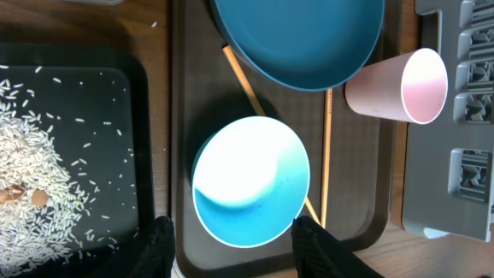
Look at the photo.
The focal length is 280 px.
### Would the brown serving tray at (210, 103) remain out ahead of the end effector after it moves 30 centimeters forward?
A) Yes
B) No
B

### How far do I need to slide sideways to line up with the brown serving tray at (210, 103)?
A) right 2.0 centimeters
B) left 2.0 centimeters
B

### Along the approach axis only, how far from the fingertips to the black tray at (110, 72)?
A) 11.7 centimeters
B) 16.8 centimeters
B

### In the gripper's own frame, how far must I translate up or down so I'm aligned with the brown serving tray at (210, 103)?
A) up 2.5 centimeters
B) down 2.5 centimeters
B

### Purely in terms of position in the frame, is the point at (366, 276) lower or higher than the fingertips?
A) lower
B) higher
A

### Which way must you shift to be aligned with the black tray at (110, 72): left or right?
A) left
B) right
A

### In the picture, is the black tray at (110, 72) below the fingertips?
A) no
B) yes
A

